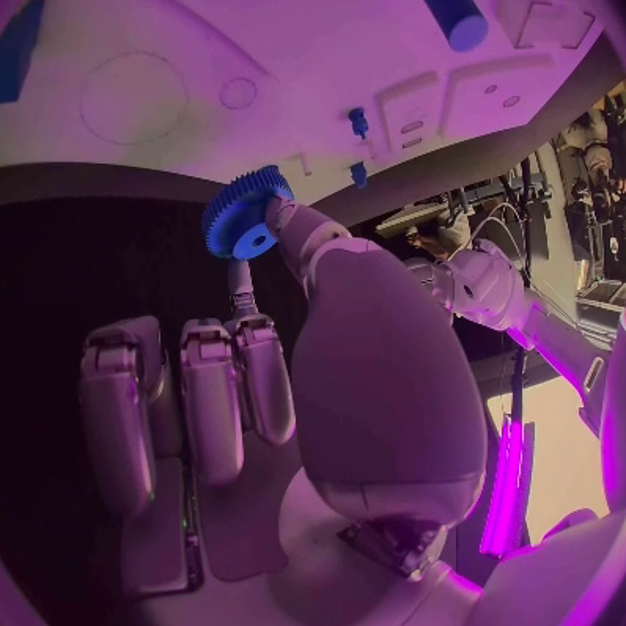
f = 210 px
<question>Give the depth of the spot at pixel column 371, row 99 relative to the camera. (in cm) No need to be exact. Say it as you would aloud.</question>
<answer>thirteen centimetres</answer>
<question>How far is the spot at pixel column 416, row 150 from where the picture was taken (cm)? No need to be exact. Say it as you would aloud.</question>
<answer>twenty-three centimetres</answer>
<question>Depth of the spot at pixel column 271, row 158 from the viewer (cm)? No need to be exact. Say it as you would aloud.</question>
<answer>eighteen centimetres</answer>
<question>Which is more close to camera, the spot at pixel column 206, row 104 or the spot at pixel column 197, row 77?</question>
<answer>the spot at pixel column 197, row 77</answer>
<question>How far is the spot at pixel column 416, row 150 to the spot at pixel column 197, row 77 (cm)? No need to be exact. Say it as you would aloud.</question>
<answer>twenty-six centimetres</answer>
<question>How far does the camera sit from the spot at pixel column 379, row 156 (cm)? No need to be exact. Say it as you would aloud.</question>
<answer>twenty-four centimetres</answer>
